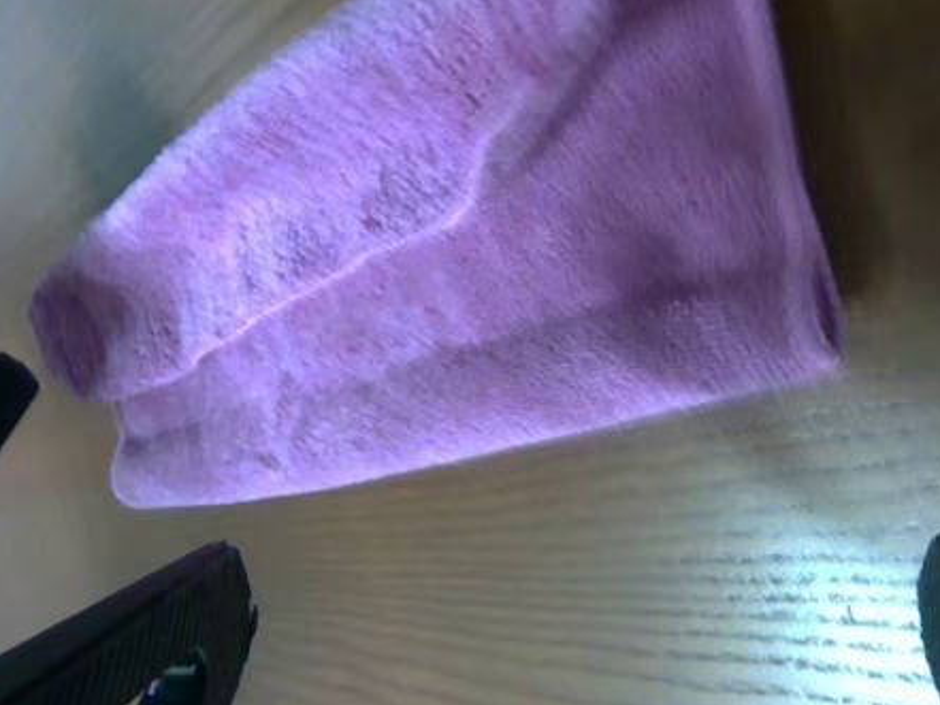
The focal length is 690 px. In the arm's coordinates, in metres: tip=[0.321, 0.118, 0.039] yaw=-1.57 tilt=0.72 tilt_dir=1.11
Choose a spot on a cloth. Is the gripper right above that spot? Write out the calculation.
Cloth: at (461, 254)
Going straight down, the gripper lands at: (735, 492)
Offset right in the image ≈ -0.065 m
Offset up in the image ≈ 0.045 m
Image right, in the arm's axes = (cos(yaw), sin(yaw)) = (cos(-1.57), sin(-1.57)) = (0.001, -1.000)
Image up, in the arm's axes = (-sin(yaw), cos(yaw)) = (1.000, 0.001)
Move = offset right · image right + offset up · image up = -0.065 · (0.001, -1.000) + 0.045 · (1.000, 0.001) = (0.045, 0.065) m
Goal = tip + move = (0.321, 0.118) + (0.045, 0.065) = (0.366, 0.183) m
Length of the move = √(0.045² + 0.065²) = 0.079 m
Lined up (within 0.02 m)? 0.079 ≥ 0.02, so no
